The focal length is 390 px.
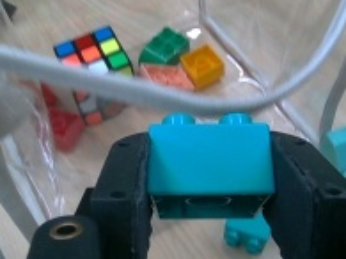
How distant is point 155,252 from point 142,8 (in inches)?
11.19

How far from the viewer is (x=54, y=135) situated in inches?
13.27

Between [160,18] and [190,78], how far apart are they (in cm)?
11.0

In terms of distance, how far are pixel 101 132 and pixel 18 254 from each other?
12.6 cm

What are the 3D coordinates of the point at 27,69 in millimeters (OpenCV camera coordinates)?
(-49, -20, 132)

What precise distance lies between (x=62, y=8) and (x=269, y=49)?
24.7 centimetres

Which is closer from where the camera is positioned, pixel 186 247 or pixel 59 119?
pixel 186 247

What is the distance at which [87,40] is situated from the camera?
0.348 m

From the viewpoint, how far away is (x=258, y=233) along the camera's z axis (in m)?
0.268

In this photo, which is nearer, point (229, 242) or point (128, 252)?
point (128, 252)

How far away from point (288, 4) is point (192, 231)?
0.933ft

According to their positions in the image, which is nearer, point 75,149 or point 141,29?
point 75,149

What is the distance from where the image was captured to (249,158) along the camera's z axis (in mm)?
96

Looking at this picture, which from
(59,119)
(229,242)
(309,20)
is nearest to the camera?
(229,242)

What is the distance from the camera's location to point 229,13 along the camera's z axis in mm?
437

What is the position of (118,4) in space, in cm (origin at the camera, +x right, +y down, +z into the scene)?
(-6.5, -14.8, 46.0)

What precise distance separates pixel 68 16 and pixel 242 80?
22.1 cm

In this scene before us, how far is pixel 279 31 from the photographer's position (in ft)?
1.366

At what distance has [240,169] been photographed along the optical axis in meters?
0.094

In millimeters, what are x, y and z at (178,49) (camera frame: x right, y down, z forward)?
(6, -80, 385)

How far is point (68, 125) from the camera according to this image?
1.108 feet

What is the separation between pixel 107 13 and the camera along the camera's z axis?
1.485ft

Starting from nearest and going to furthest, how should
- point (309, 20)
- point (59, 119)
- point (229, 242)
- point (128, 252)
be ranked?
point (128, 252)
point (229, 242)
point (59, 119)
point (309, 20)
